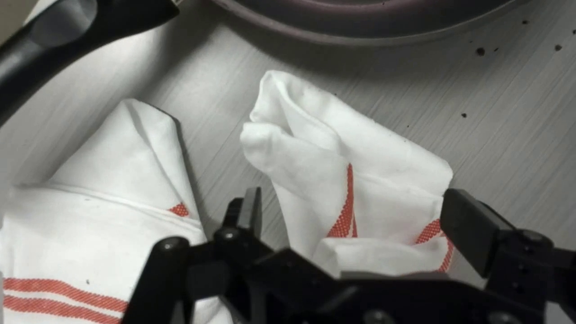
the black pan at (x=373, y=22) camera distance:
212 millimetres
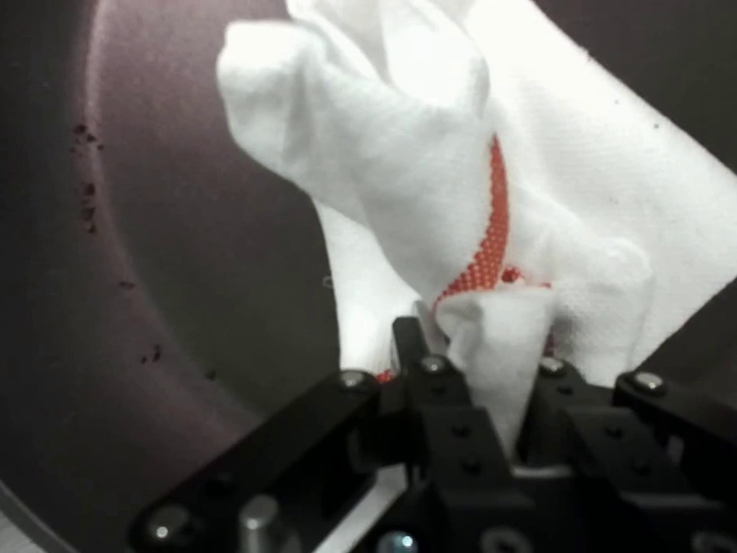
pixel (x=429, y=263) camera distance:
151 millimetres
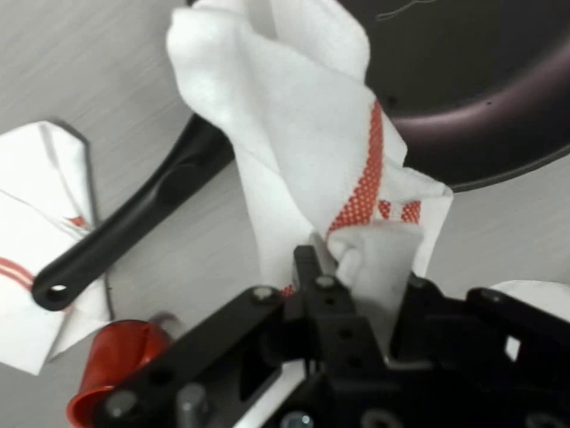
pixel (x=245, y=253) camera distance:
394 millimetres
